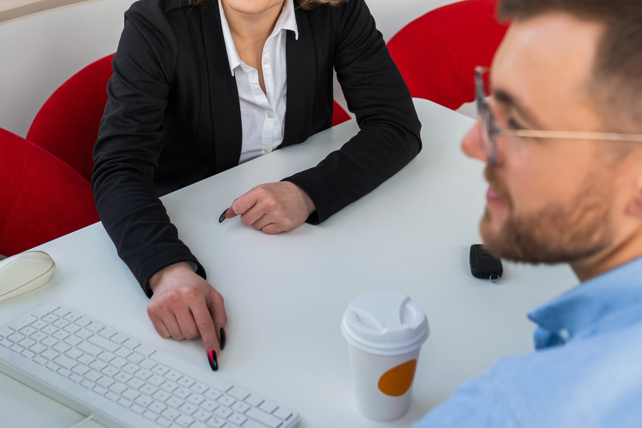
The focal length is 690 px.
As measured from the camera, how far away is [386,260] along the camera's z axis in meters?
1.10

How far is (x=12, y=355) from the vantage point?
34.4 inches

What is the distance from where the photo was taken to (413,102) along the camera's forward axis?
1.71 m

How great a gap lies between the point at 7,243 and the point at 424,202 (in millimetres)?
902

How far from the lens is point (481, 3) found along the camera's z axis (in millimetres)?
2295

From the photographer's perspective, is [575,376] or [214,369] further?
[214,369]

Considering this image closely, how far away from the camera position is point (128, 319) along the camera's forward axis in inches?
38.5

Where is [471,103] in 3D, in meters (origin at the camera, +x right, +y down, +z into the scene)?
(0.49, -0.36, 2.24)

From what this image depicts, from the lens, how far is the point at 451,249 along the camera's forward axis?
1.12m

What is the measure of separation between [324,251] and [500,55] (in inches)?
20.1

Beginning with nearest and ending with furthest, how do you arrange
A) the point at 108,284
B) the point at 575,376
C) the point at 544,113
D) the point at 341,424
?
1. the point at 575,376
2. the point at 544,113
3. the point at 341,424
4. the point at 108,284

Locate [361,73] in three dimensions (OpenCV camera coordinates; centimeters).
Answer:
(9, -33, 160)

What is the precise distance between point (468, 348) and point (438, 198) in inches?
16.3

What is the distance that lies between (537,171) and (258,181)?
0.72 meters

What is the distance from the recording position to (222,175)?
4.41ft

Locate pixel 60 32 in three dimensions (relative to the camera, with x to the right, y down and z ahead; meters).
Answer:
(-0.74, -0.52, 1.88)

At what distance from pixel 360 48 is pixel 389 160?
1.29 feet

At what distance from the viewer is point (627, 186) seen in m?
0.63

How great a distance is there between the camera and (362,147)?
52.0 inches

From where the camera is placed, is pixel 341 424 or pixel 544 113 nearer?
pixel 544 113

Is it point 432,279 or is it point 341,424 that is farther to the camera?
point 432,279

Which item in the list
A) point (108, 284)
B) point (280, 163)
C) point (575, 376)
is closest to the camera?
point (575, 376)

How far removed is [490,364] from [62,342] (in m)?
0.56
